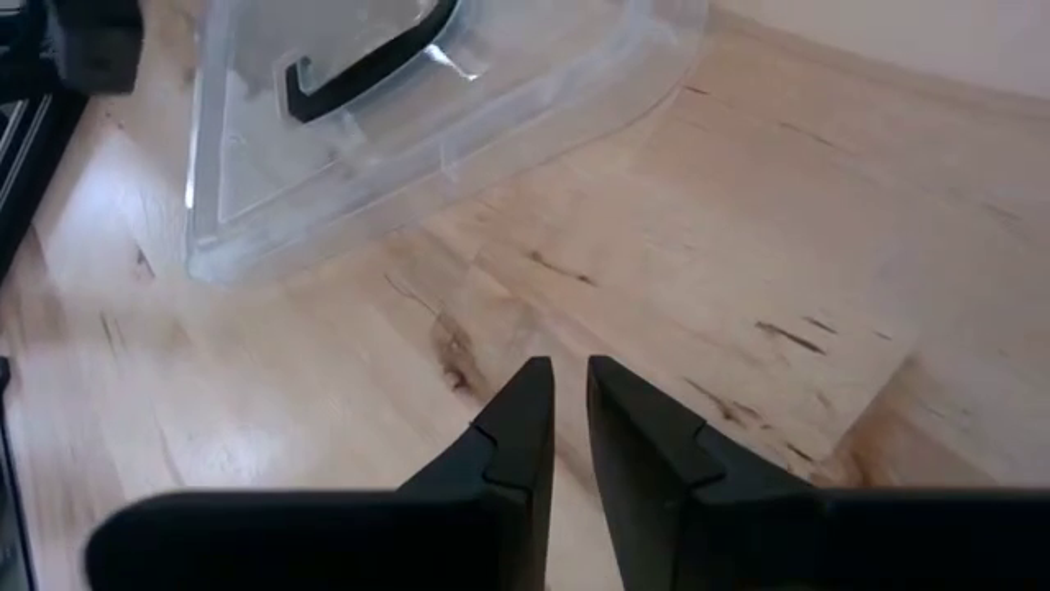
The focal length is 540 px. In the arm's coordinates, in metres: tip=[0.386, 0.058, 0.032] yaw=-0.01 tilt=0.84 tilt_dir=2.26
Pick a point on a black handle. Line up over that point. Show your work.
Black handle: pixel (312, 105)
Going straight down, the gripper lands at: (649, 397)
Offset right in the image ≈ -0.151 m
Offset up in the image ≈ 0.137 m
Image right, in the arm's axes = (cos(yaw), sin(yaw)) = (cos(-0.01), sin(-0.01)) = (1.000, -0.010)
Image up, in the arm's axes = (-sin(yaw), cos(yaw)) = (0.010, 1.000)
Move = offset right * image right + offset up * image up = -0.151 * (1.000, -0.010) + 0.137 * (0.010, 1.000) = (-0.150, 0.139) m
New position = tip + move = (0.386, 0.058) + (-0.150, 0.139) = (0.236, 0.197) m
Length of the move = sqrt((-0.150)^2 + 0.139^2) = 0.205 m
Already lined up (within 0.02 m)? 0.205 >= 0.02, so no
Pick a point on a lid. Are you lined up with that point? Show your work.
Lid: pixel (381, 104)
Going straight down, the gripper lands at: (649, 397)
Offset right in the image ≈ -0.109 m
Offset up in the image ≈ 0.125 m
Image right, in the arm's axes = (cos(yaw), sin(yaw)) = (cos(-0.01), sin(-0.01)) = (1.000, -0.010)
Image up, in the arm's axes = (-sin(yaw), cos(yaw)) = (0.010, 1.000)
Move = offset right * image right + offset up * image up = -0.109 * (1.000, -0.010) + 0.125 * (0.010, 1.000) = (-0.108, 0.126) m
New position = tip + move = (0.386, 0.058) + (-0.108, 0.126) = (0.278, 0.184) m
Length of the move = sqrt((-0.108)^2 + 0.126^2) = 0.166 m
Lined up (within 0.02 m)? 0.166 >= 0.02, so no
